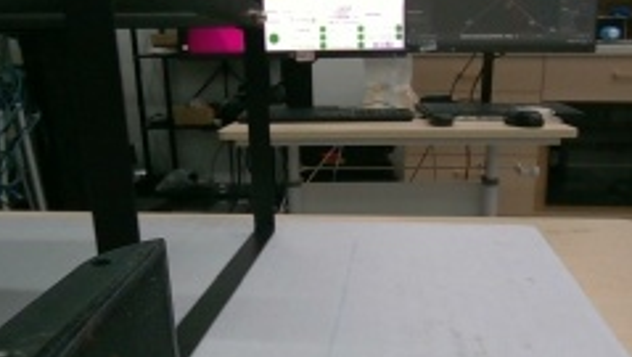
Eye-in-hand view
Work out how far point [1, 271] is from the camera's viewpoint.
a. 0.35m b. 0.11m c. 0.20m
a
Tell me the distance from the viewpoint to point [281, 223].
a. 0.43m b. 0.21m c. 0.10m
a
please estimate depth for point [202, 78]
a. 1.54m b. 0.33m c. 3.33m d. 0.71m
c
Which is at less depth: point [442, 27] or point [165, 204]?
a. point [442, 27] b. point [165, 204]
a
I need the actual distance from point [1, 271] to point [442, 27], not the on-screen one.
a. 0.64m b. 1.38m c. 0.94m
b
